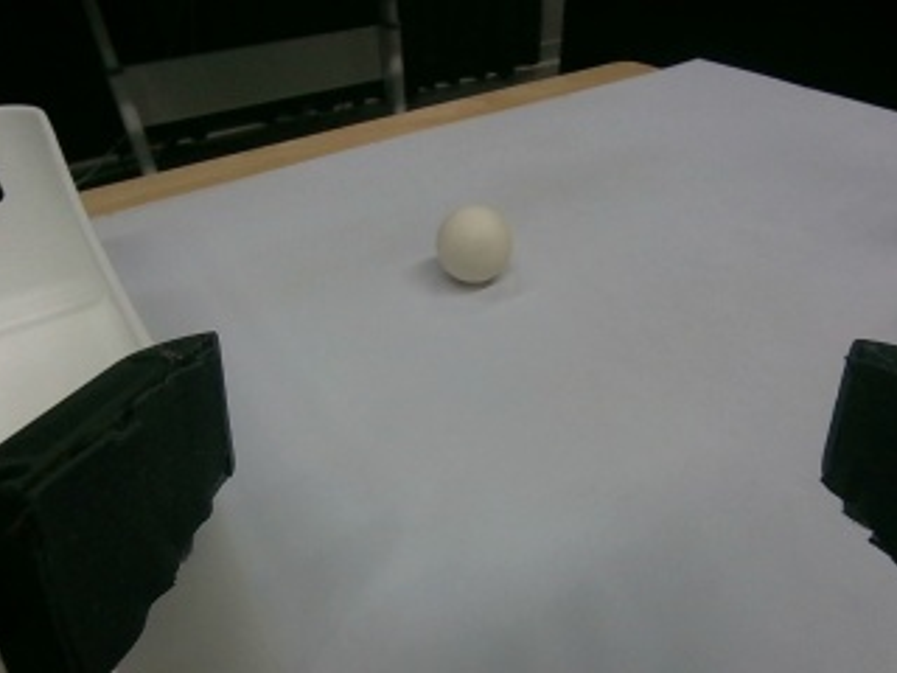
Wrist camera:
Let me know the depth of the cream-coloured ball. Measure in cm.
30.4 centimetres
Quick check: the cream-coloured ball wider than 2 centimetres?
yes
